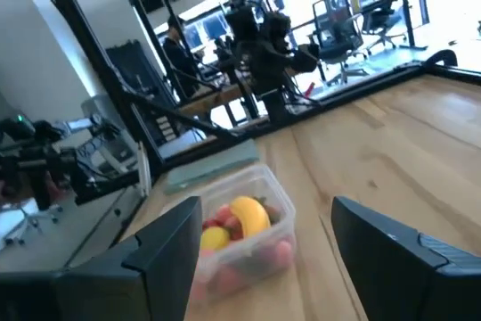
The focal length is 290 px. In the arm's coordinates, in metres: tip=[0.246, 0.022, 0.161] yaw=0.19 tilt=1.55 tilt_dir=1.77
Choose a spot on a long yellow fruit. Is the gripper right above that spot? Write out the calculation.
Long yellow fruit: at (247, 209)
Spot straight below the gripper: below the image
Gap right in the image ≈ -0.059 m
Gap up in the image ≈ 0.215 m
Image right, in the arm's axes = (cos(yaw), sin(yaw)) = (cos(0.19), sin(0.19)) = (0.982, 0.189)
Image up, in the arm's axes = (-sin(yaw), cos(yaw)) = (-0.189, 0.982)
Move = gap right · image right + gap up · image up = -0.059 · (0.982, 0.189) + 0.215 · (-0.189, 0.982) = (-0.099, 0.200) m
New position = tip + move = (0.246, 0.022) + (-0.099, 0.200) = (0.147, 0.222) m
Length of the move = √((-0.099)² + 0.200²) = 0.223 m
Lined up (within 0.02 m)? 0.223 ≥ 0.02, so no
